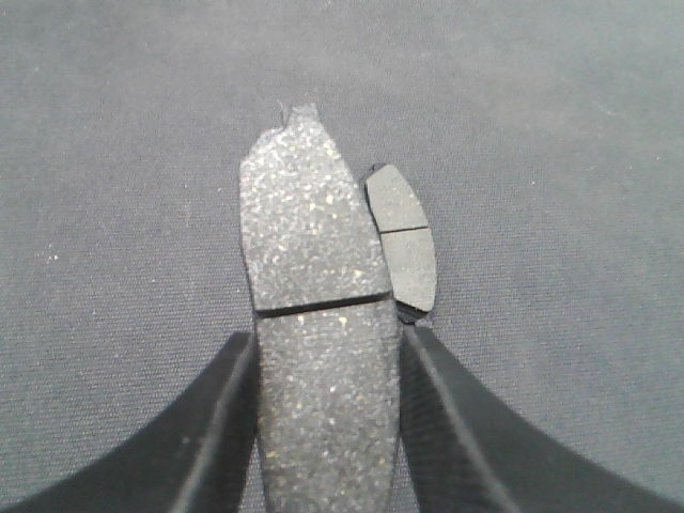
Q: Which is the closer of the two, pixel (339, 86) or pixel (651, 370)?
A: pixel (651, 370)
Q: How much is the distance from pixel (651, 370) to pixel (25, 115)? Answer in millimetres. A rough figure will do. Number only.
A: 427
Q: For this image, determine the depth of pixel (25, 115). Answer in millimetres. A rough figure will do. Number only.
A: 347
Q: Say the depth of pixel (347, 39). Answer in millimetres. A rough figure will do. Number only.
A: 413
